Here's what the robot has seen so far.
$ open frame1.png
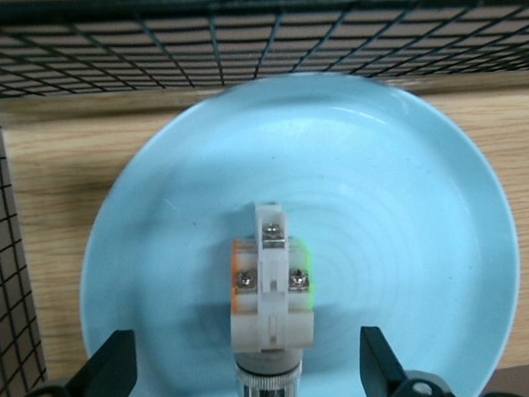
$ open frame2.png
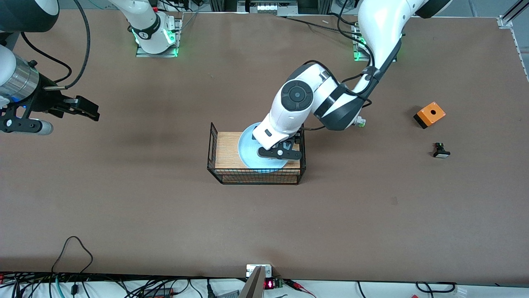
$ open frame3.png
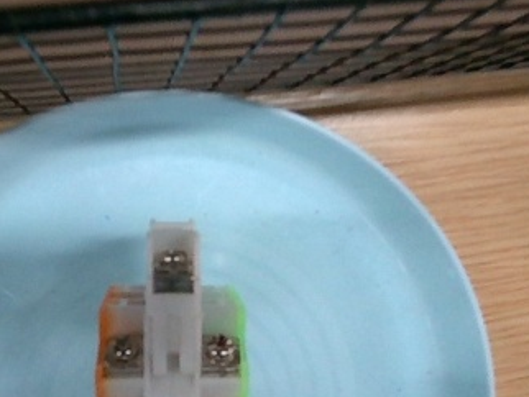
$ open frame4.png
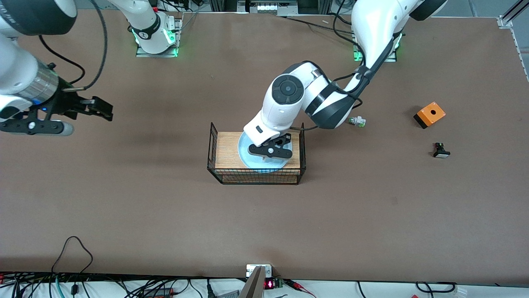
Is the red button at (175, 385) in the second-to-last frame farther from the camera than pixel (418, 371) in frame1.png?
No
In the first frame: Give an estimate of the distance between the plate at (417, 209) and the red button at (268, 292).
83 millimeters
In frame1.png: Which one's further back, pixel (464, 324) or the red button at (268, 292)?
Pixel (464, 324)
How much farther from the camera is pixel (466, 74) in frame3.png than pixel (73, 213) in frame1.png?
41 millimeters
